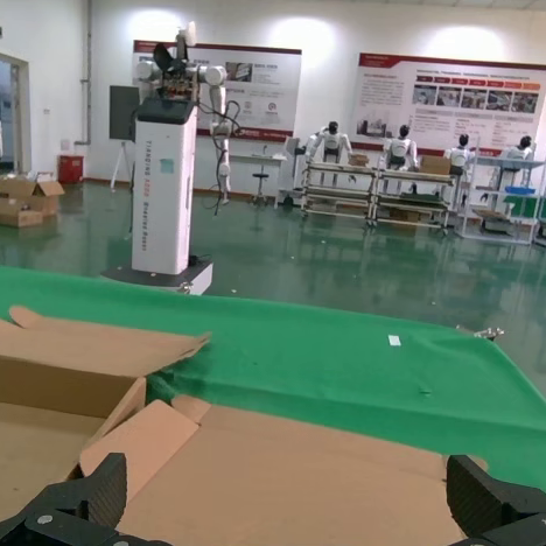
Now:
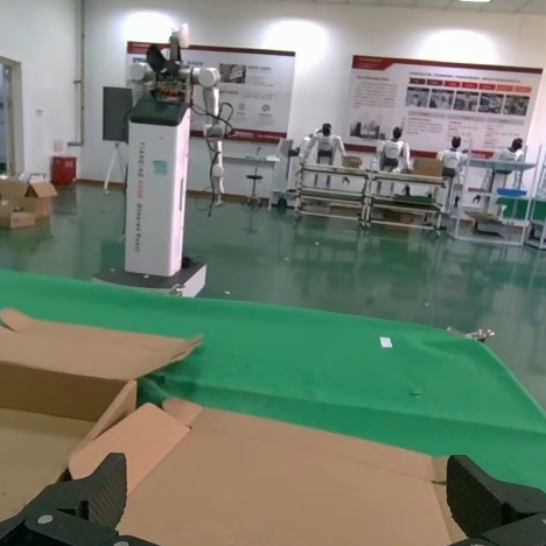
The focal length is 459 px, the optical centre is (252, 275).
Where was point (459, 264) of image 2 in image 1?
[466, 262]
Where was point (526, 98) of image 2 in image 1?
[535, 95]
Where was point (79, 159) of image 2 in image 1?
[86, 158]
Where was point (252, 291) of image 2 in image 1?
[258, 289]
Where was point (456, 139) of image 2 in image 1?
[464, 137]
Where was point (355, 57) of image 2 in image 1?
[362, 55]
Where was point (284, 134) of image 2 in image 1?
[290, 133]
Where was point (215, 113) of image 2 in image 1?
[221, 112]
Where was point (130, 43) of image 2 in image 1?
[136, 42]
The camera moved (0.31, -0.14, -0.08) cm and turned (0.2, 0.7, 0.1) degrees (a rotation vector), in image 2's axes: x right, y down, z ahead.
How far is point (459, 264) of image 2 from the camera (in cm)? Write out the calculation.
Match in image 1: (466, 262)
Lens distortion: small
Without the rotation = (466, 262) rotated by (-0.2, -0.7, -0.1) degrees = (459, 263)
Parallax in y = 263 - 264 = -1 px, too small to triangulate
Estimated depth ≈ 463.6 cm
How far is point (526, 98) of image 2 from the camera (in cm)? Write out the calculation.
Match in image 1: (535, 95)
Lens distortion: small
Without the rotation = (535, 95) rotated by (-0.2, -0.7, -0.1) degrees = (527, 98)
Parallax in x = 527 - 526 = 1 px, too small to triangulate
Estimated depth ≈ 623.4 cm
